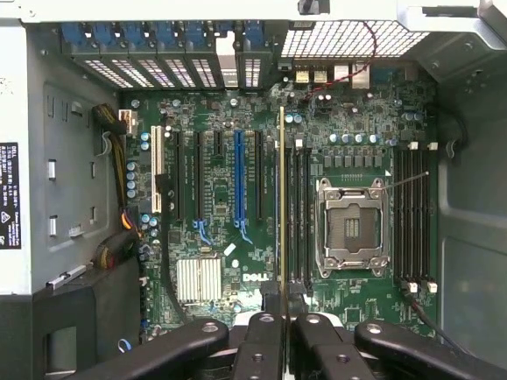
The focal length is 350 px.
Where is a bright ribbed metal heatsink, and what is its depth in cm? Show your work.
Location: (198, 278)
Endpoints: (198, 257), (199, 302)
Apparent size = √((199 - 198)² + (302 - 257)²) = 45 px
Real size ≈ 4.5 cm
Distance from the camera = focal length × real size / apparent size = 350 × 4.5 / 45 = 35.0 cm
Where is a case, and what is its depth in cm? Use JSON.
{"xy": [478, 207], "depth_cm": 30.5}
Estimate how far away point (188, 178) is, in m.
0.355
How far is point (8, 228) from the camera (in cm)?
20.7
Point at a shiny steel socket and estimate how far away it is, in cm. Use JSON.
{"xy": [354, 227], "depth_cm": 35.7}
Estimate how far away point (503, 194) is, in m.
0.275
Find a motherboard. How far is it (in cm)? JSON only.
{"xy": [224, 225], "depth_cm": 35.6}
